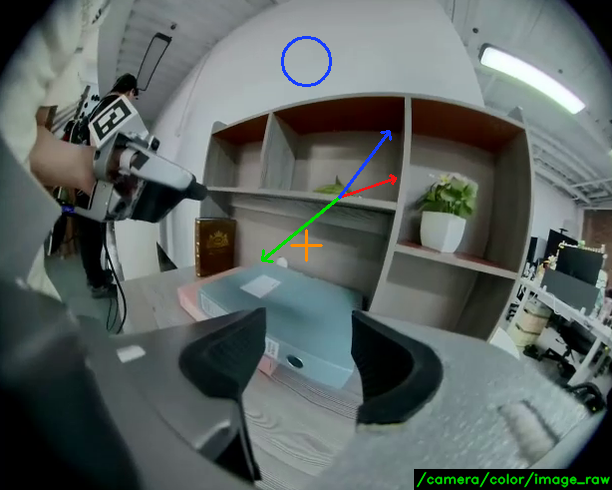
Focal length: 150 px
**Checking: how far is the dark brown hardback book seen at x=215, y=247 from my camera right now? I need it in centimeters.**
53.9 centimeters

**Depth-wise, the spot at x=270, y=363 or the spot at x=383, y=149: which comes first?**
the spot at x=270, y=363

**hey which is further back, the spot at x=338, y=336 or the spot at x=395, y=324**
the spot at x=338, y=336

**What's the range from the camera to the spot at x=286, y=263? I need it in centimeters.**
50.3 centimeters

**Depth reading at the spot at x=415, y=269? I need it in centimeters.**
31.9 centimeters

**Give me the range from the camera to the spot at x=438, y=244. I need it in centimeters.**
21.6 centimeters

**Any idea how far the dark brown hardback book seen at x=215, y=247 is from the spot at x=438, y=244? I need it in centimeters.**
66.8 centimeters

